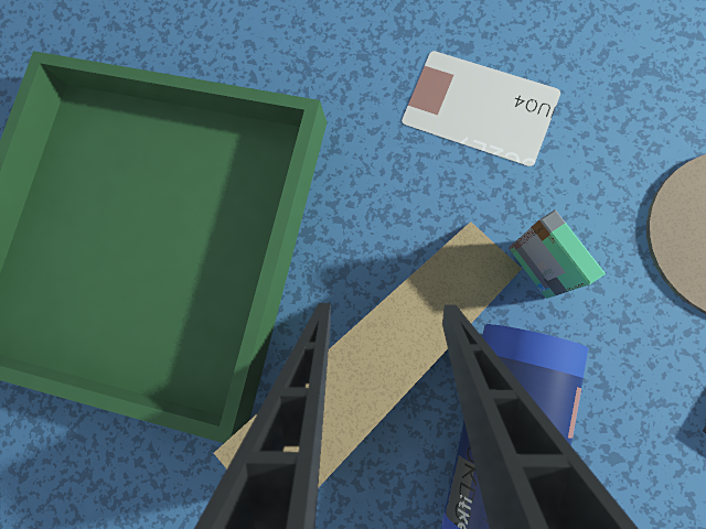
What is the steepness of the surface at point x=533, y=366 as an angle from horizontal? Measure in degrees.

10

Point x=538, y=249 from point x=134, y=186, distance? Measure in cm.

25.1

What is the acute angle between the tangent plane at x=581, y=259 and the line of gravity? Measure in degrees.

89

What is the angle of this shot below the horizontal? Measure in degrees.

79

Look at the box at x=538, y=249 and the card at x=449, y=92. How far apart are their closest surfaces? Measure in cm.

4.6

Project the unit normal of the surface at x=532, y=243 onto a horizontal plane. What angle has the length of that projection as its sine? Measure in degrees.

90

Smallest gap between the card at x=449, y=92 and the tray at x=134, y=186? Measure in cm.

4.8

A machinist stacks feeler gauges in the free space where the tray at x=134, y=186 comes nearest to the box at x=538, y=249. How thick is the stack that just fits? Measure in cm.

12.6

